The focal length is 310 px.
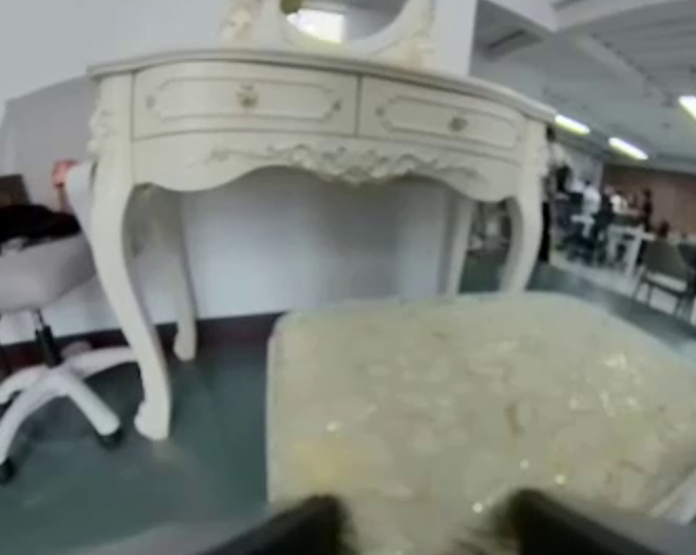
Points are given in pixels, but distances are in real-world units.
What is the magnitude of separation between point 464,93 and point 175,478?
0.952 m

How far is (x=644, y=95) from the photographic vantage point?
2.917 meters

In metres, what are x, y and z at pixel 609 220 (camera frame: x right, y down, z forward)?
(4.341, -1.181, 4.310)

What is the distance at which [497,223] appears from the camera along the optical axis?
404.8 centimetres

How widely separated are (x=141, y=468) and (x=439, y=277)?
106.5 centimetres

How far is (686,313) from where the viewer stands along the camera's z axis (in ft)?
5.378

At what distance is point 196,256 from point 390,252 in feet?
2.081

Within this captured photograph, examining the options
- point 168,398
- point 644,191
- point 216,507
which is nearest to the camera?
point 216,507

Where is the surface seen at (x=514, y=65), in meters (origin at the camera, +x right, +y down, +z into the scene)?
(2.061, -2.987, 3.633)

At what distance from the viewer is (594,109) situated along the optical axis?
409.6cm

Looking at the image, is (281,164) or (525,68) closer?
(281,164)

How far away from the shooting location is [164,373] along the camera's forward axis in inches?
25.27

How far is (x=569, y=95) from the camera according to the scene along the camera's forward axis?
3.990 metres

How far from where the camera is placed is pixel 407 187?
1.068 m

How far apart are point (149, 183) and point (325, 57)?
36.6 centimetres

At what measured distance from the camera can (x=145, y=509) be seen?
0.443 m

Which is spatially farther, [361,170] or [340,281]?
[340,281]

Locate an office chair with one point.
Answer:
(24, 300)
